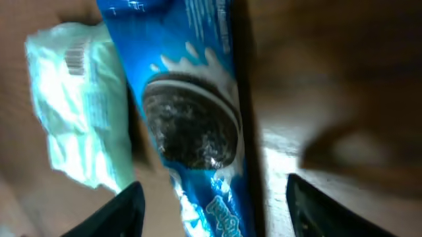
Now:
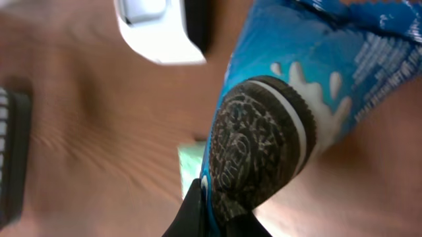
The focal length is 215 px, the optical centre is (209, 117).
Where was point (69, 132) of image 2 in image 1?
out of view
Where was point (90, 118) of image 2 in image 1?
out of view
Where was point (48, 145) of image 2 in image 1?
out of view
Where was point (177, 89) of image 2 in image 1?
out of view
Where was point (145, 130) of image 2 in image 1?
[10, 49]
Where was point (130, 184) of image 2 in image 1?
[32, 122]
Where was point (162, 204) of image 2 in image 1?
hidden
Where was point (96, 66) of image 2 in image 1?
out of view
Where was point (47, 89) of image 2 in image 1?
out of view
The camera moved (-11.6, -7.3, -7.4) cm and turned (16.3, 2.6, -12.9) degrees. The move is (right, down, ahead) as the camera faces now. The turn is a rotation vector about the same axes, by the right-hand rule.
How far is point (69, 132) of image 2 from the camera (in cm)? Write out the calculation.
In image 1: out of view, so can't triangulate
Depth ≈ 41.8 cm
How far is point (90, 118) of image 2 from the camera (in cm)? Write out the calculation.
In image 1: out of view, so can't triangulate
Depth ≈ 38.3 cm
